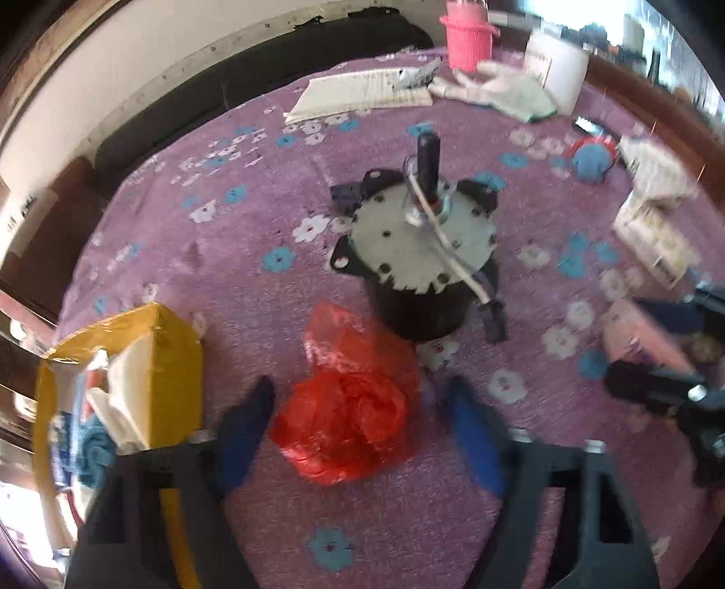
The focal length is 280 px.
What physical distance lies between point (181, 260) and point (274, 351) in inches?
5.38

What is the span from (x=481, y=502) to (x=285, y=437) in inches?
3.53

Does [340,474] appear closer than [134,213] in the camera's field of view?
Yes

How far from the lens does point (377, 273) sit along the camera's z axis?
3.89 inches

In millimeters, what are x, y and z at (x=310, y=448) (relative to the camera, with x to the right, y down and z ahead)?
(-18, 51, 90)

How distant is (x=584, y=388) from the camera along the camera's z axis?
10.5 cm

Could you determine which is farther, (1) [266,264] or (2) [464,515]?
(1) [266,264]

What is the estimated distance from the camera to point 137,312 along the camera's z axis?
129mm

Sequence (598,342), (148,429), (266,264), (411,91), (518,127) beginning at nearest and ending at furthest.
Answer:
(148,429) → (598,342) → (266,264) → (518,127) → (411,91)

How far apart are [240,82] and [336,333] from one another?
55.05 inches

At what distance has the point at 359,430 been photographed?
9.2 cm

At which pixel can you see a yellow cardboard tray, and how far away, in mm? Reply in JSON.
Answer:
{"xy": [150, 344], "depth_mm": 112}

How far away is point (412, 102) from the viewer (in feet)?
0.90

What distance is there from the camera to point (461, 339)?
0.13 m

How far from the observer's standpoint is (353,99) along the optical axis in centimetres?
29.9

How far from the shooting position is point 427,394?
4.80 inches

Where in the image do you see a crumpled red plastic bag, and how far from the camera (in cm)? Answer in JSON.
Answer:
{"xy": [349, 407], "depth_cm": 9.4}

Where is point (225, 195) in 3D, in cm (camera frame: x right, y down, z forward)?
(-13.4, -10.7, 23.6)

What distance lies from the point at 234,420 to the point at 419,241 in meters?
0.09
